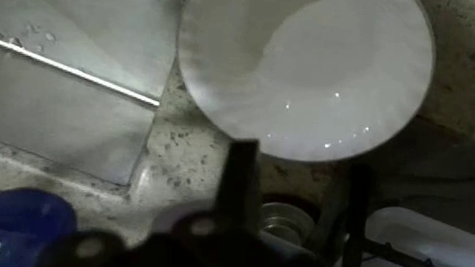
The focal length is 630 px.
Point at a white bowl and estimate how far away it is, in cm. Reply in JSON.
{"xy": [306, 40], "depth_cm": 47.2}
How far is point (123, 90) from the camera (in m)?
0.684
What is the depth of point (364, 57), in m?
0.469
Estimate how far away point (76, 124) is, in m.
0.633
